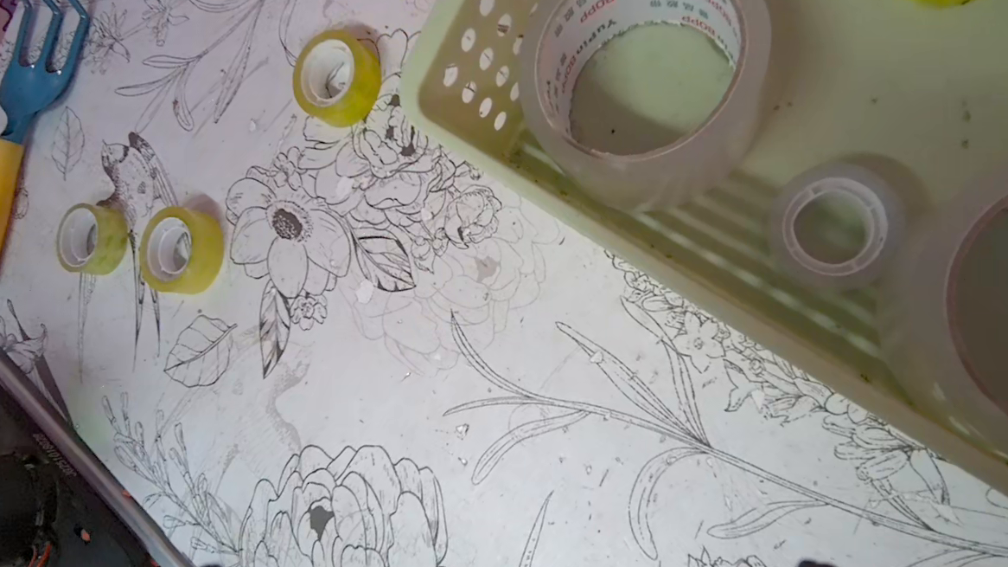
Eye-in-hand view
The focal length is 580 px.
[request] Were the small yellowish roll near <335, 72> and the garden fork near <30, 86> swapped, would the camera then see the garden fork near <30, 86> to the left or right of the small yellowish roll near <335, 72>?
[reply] right
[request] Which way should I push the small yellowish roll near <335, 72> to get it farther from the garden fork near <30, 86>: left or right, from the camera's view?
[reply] right
